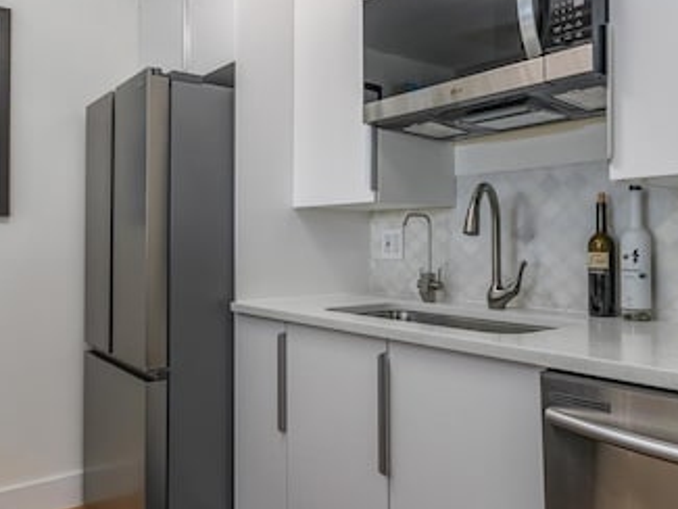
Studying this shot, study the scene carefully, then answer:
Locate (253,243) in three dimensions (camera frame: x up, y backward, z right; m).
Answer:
(0.04, -2.16, -0.30)

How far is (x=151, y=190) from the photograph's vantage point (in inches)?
77.2

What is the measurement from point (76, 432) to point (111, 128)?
4.31ft

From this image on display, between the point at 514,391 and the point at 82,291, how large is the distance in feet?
6.70

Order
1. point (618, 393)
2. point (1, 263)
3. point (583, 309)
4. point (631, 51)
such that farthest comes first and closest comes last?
point (1, 263), point (583, 309), point (631, 51), point (618, 393)

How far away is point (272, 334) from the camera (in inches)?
76.4

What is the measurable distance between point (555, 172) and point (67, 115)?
2013 mm

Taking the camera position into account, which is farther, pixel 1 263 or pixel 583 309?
pixel 1 263

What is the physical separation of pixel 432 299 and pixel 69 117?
1726 mm

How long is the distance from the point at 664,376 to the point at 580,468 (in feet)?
0.76

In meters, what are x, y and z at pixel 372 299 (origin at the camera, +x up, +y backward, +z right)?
(-0.17, -2.28, 0.13)

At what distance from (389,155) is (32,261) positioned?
156cm

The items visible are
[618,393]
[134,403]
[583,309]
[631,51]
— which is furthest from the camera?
[134,403]

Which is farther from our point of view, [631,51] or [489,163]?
[489,163]

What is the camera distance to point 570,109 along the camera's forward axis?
1.60 metres

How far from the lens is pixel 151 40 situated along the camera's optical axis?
2.70 meters

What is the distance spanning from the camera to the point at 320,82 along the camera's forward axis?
214 cm

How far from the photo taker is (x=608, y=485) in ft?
3.40

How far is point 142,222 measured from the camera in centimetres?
199

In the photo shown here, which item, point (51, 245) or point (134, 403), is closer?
point (134, 403)

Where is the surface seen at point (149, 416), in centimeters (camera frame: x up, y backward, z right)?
(-52, -198, -61)

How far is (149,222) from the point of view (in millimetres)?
1960

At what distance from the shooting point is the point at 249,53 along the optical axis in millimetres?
2170
